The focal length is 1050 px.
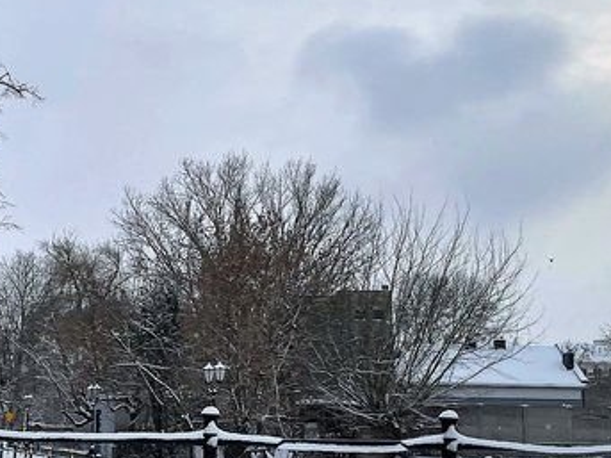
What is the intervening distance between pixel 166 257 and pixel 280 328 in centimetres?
1144

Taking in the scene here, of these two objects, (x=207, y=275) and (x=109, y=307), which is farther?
(x=109, y=307)

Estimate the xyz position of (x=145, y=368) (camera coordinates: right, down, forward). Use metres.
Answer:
(-7.85, 6.81, 50.80)

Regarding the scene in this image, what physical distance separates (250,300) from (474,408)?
12.3 metres

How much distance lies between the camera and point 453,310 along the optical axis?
46.8 m

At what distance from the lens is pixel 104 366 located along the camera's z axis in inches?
2247

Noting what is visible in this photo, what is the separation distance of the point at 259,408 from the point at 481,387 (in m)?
34.2

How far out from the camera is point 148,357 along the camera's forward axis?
57000 millimetres

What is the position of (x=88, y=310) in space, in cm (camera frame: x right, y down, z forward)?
(-1311, 495, 6246)

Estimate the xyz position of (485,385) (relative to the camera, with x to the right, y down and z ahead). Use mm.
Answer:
(12741, 11258, 76323)

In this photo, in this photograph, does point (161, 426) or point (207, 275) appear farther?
point (161, 426)

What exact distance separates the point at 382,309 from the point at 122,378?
17915mm

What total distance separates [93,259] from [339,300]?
29.4m

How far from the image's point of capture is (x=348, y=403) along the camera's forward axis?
46089mm

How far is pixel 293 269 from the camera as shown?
1886 inches

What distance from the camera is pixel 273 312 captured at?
46.7 metres

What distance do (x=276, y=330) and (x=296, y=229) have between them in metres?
5.79

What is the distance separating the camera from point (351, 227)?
5032 centimetres

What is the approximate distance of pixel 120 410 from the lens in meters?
62.7

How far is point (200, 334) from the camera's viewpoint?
46.6m
